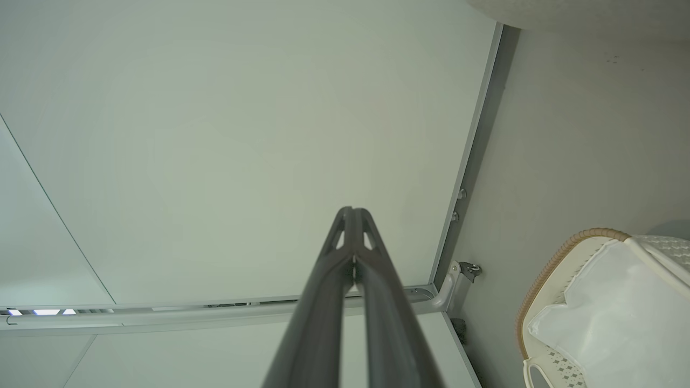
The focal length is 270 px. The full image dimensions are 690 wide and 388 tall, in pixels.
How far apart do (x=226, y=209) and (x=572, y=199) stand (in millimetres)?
839

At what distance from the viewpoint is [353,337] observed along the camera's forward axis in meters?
0.817

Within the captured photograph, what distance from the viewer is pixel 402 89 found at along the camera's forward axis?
0.655 m

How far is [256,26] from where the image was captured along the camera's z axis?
0.562 metres

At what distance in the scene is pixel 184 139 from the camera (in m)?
0.660

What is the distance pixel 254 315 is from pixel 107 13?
91.2 cm

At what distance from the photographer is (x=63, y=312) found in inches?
33.88

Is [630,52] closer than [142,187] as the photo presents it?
Yes

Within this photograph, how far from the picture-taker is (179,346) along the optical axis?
80.7cm

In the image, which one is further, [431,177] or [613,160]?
[431,177]

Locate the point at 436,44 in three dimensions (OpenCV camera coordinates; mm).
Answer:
(216, -344, 610)

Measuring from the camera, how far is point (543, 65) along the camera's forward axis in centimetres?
56.6

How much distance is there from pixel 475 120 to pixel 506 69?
151 mm

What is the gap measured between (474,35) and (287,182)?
1.951 feet

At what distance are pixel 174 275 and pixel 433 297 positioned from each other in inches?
36.58

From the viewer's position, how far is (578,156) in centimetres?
49.5

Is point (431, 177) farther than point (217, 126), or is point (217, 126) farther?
point (431, 177)

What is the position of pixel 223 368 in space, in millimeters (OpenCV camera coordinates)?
(-352, 518, 757)

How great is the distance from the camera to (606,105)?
43.8cm

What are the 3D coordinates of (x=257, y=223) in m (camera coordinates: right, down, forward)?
(-0.264, 0.096, 0.808)

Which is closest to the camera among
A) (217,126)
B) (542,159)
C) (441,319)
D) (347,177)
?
(542,159)

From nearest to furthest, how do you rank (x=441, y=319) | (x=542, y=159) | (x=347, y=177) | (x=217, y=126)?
(x=542, y=159), (x=217, y=126), (x=347, y=177), (x=441, y=319)

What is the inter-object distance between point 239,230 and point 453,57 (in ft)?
2.486
